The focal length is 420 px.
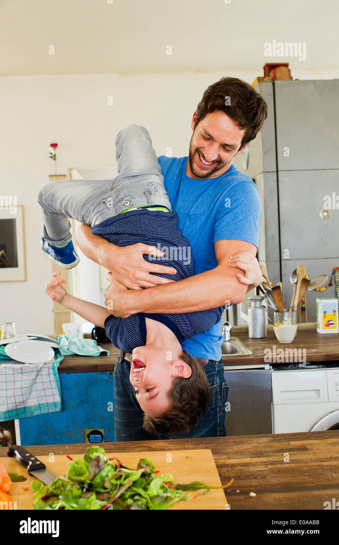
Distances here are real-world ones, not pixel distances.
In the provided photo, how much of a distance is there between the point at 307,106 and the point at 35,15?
244cm

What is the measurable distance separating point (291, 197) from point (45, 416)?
2.18 metres

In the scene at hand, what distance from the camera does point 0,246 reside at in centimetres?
503

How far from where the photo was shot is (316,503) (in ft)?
2.69

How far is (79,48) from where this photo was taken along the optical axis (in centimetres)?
430

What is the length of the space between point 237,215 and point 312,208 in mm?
2062

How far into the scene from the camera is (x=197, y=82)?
5.04 m

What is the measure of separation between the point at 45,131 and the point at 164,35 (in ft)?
5.88

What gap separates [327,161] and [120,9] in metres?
2.16

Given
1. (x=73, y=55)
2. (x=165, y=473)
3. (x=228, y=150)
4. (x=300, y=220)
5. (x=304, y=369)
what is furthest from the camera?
(x=73, y=55)

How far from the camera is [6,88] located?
498 centimetres

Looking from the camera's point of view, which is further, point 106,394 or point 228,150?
point 106,394

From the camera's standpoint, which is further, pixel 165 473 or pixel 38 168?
pixel 38 168

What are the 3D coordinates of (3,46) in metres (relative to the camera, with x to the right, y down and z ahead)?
(-1.65, -2.24, 4.21)

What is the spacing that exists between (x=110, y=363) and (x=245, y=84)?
148 centimetres

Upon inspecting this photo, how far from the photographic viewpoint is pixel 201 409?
1272 mm

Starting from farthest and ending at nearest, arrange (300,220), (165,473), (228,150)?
(300,220) → (228,150) → (165,473)

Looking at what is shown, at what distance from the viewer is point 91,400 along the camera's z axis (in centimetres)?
218

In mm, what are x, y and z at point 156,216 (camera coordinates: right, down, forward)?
(-37, -164, 1245)

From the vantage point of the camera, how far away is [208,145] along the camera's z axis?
124 centimetres

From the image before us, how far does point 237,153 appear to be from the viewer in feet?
4.27

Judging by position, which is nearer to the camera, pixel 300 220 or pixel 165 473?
pixel 165 473

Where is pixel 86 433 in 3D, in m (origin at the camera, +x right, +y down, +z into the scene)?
(-0.43, 0.83, 2.20)
